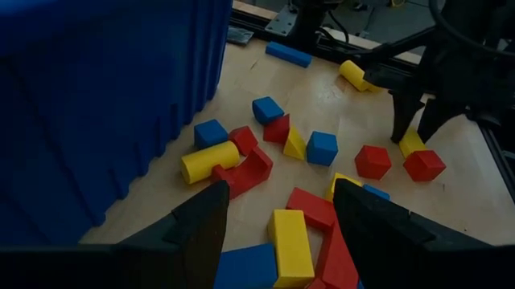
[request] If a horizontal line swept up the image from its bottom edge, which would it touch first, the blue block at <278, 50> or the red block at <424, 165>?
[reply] the red block
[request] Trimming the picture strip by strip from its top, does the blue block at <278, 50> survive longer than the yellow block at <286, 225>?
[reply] no
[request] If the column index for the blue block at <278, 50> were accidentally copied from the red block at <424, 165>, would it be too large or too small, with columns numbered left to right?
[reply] too large
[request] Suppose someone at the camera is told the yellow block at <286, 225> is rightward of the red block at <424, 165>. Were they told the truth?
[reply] no
